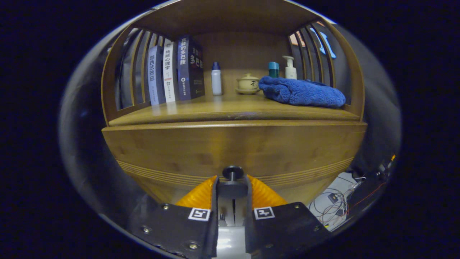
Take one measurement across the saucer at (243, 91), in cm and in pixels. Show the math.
Physical span ~ 6.7 cm
Opposite edges: (236, 91), (258, 91)
Apparent span = 258 - 236 = 22 px
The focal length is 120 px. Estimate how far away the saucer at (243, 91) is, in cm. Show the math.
Distance = focal length * physical span / apparent span = 120 * 6.7 / 22 = 36.5 cm
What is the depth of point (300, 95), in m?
0.160
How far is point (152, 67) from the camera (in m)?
0.235
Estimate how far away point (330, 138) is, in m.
0.127
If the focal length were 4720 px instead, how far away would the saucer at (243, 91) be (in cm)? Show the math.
Distance = focal length * physical span / apparent span = 4720 * 6.7 / 22 = 1437.5 cm
